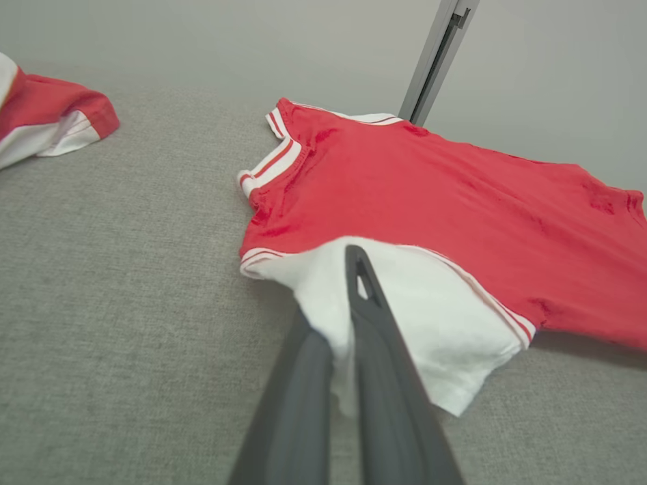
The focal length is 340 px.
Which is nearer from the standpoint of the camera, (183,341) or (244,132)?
(183,341)

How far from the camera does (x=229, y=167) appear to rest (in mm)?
263

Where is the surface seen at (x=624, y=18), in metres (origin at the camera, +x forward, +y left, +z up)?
(0.551, -0.572, 0.428)

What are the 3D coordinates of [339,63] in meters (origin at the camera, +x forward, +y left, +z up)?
(0.632, -0.031, 0.345)

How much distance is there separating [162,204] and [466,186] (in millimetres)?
266

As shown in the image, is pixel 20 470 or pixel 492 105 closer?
pixel 20 470

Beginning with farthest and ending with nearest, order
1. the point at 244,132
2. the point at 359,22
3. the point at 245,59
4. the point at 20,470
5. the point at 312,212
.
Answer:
the point at 245,59
the point at 359,22
the point at 244,132
the point at 312,212
the point at 20,470

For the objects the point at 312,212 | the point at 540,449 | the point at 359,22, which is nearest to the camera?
the point at 540,449

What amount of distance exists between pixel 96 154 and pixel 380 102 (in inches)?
22.33

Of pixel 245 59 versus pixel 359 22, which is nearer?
pixel 359 22

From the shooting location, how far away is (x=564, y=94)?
2.149ft

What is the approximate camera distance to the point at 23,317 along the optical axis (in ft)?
0.515

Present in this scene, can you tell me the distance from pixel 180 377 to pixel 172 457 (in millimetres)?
31

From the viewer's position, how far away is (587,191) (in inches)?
14.63

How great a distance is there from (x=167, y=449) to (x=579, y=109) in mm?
910

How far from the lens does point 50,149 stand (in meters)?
0.235

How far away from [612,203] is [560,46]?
43.7cm

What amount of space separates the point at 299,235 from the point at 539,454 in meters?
0.175

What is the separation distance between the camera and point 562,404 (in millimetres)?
176

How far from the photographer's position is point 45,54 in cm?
62.9

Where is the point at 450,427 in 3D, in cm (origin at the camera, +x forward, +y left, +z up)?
(15.7, -6.2, -9.0)

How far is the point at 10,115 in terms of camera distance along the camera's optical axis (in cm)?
21.6

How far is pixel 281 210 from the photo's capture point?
228mm
